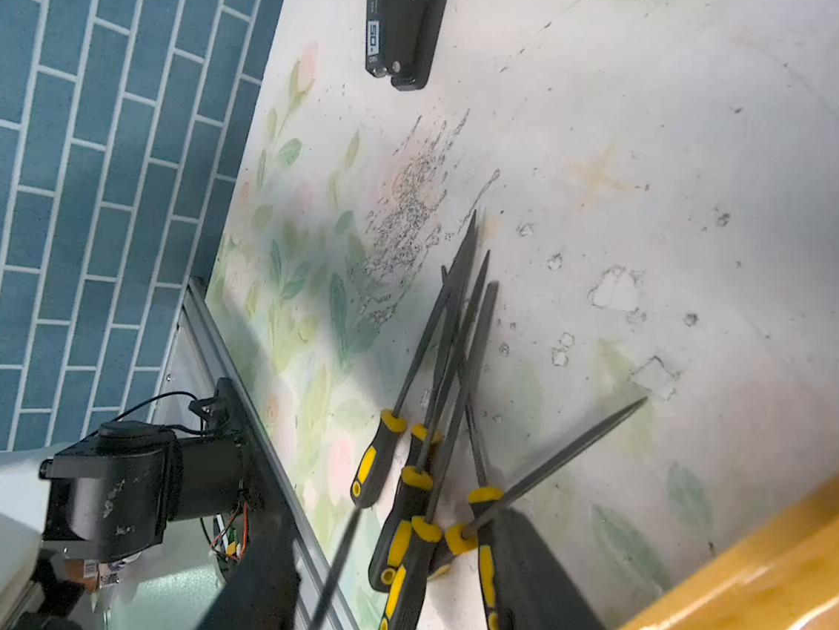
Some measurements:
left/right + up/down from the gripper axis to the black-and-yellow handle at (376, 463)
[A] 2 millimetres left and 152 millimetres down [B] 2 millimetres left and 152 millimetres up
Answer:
A
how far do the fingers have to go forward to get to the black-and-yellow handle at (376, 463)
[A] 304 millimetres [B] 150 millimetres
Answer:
B
